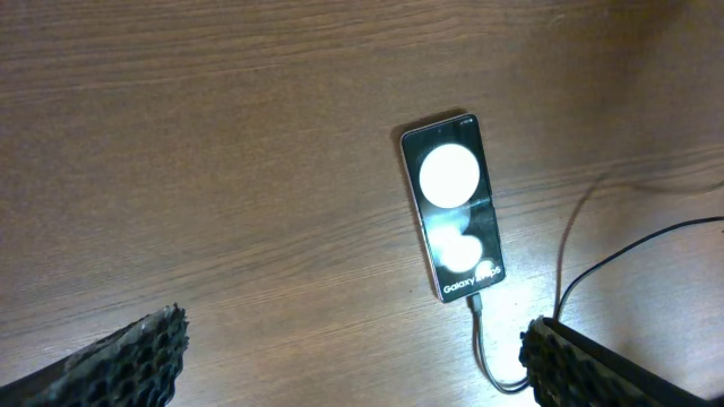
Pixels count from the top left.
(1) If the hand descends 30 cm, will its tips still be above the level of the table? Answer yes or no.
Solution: No.
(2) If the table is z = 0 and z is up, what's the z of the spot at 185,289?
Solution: Approx. 0.0 cm.
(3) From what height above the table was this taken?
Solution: Approx. 30.1 cm.
